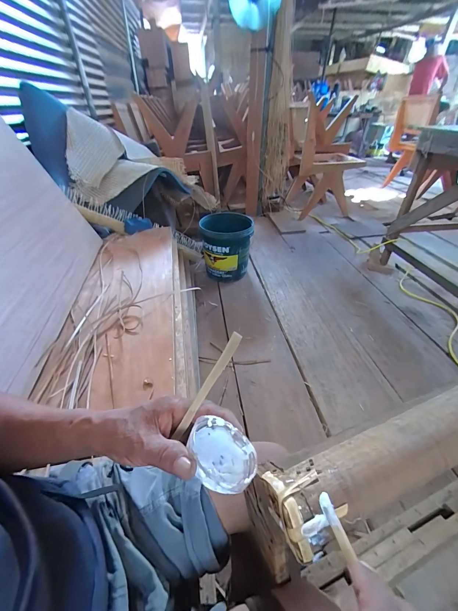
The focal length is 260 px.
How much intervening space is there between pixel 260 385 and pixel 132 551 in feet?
2.480

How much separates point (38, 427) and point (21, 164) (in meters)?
1.051

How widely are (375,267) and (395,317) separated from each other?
0.506 metres

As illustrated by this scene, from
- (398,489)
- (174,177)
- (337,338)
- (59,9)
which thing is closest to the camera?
(398,489)

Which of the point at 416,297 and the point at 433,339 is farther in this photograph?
the point at 416,297

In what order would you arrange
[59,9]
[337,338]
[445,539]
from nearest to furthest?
[445,539]
[337,338]
[59,9]

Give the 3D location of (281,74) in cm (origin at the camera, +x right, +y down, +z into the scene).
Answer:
(40.8, -180.2, 201.5)

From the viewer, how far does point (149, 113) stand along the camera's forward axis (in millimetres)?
2023

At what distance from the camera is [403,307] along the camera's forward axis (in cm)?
139.3

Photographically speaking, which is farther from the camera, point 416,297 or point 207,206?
point 207,206

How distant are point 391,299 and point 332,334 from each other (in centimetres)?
51.8

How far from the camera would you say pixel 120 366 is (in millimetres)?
720

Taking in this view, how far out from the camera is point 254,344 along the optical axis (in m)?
1.182

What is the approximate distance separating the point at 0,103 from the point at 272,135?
77.89 inches

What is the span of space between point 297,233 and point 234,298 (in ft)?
3.348

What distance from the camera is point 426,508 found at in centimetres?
60.6

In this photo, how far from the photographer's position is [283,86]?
206.1 centimetres

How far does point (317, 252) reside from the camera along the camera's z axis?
186.8 cm

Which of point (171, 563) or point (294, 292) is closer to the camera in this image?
point (171, 563)

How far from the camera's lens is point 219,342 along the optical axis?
4.064 ft

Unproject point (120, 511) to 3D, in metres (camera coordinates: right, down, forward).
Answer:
(-0.142, 0.269, 0.337)

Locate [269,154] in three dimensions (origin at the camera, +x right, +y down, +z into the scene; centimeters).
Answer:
(38.7, -143.6, 246.3)

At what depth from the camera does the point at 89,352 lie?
2.384 ft
